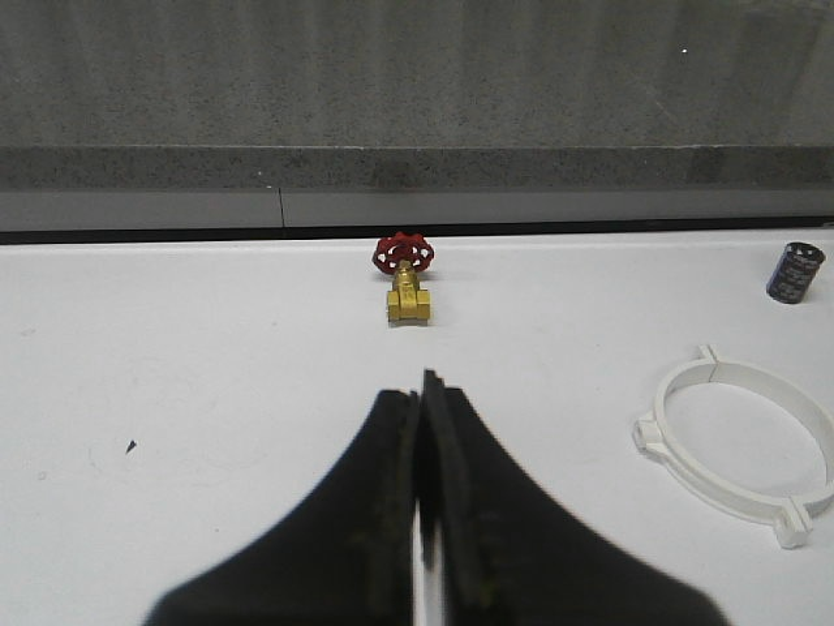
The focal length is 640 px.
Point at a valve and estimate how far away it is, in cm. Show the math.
Position in the image: (404, 254)
Edges: (403, 234), (403, 318)
Apparent span = 318 - 234 = 84 px
Physical span ≈ 7.1 cm
Distance = focal length · physical span / apparent span = 640 · 7.1 / 84 = 54.1 cm
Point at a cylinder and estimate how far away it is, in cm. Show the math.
Position in the image: (800, 261)
Edges: (780, 302), (809, 243)
Apparent span = √((809 - 780)² + (302 - 243)²) = 66 px
Physical span ≈ 5.4 cm
Distance = focal length · physical span / apparent span = 640 · 5.4 / 66 = 52.4 cm
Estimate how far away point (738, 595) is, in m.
0.351
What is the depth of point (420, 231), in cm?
61.9
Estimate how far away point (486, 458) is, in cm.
9.3
